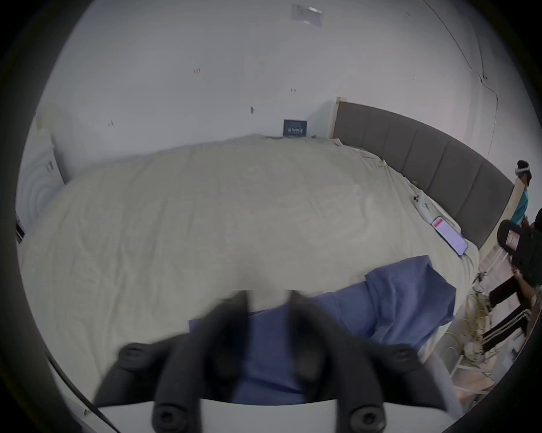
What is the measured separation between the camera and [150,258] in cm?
25.6

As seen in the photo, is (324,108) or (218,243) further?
(324,108)

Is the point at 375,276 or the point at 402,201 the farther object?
the point at 402,201

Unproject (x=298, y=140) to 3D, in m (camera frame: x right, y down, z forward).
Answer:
(0.170, -0.460, 0.932)

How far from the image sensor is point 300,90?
0.898 meters

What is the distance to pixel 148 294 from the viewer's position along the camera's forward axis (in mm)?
204

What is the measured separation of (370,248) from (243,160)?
1.727 feet

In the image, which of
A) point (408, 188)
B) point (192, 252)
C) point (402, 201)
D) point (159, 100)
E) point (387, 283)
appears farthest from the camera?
point (159, 100)

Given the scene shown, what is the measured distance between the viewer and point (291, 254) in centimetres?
29.9

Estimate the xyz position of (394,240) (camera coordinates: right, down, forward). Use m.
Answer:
(0.305, 0.059, 0.334)

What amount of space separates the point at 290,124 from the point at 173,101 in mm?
792

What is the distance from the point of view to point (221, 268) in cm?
26.5

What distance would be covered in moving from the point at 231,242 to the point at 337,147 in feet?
2.639

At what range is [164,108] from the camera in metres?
0.734

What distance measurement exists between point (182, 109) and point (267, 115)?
0.549 metres

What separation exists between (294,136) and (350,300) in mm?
1135

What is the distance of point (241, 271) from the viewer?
266mm

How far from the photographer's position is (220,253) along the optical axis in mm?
287

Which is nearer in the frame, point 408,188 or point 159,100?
point 408,188

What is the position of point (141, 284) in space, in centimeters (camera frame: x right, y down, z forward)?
(-22.6, 11.8, 21.4)

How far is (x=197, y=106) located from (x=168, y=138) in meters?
0.276

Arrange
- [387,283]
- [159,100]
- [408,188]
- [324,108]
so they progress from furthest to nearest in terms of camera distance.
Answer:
[324,108]
[159,100]
[408,188]
[387,283]

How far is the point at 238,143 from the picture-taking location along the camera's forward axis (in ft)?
2.647
